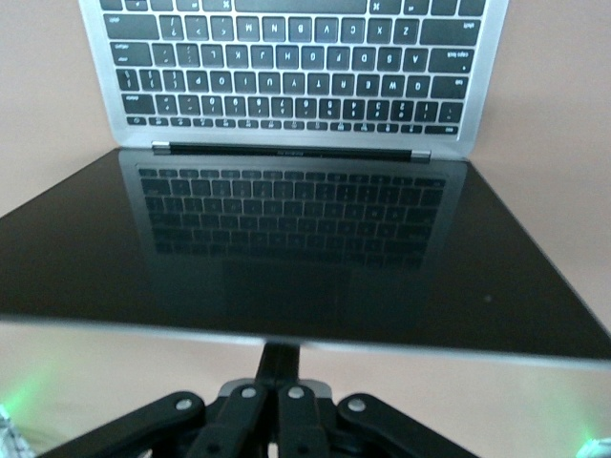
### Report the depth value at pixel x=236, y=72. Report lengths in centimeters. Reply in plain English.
About 28.1 centimeters from the camera.

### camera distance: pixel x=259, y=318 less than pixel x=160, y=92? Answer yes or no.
Yes

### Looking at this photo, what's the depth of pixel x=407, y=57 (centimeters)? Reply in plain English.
26.9 centimeters, roughly.

